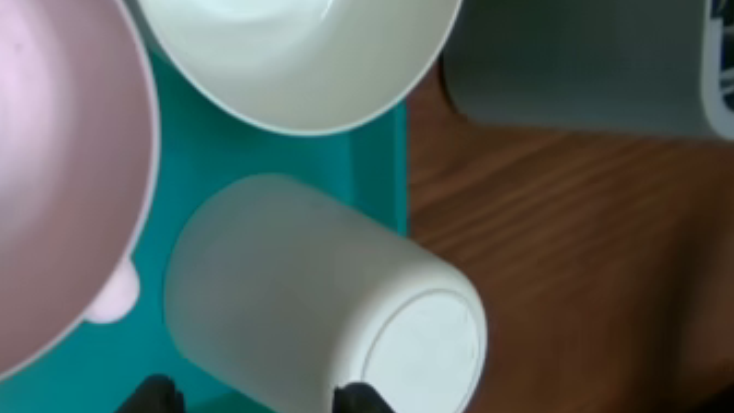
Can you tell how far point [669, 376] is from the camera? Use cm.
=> Depth: 47.8cm.
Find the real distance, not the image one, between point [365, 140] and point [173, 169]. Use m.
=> I'd say 0.078m.
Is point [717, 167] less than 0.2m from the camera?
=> No.
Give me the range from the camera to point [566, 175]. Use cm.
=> I'd estimate 37.2cm.
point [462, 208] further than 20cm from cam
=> Yes.
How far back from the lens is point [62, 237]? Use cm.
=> Looks like 17.3cm.
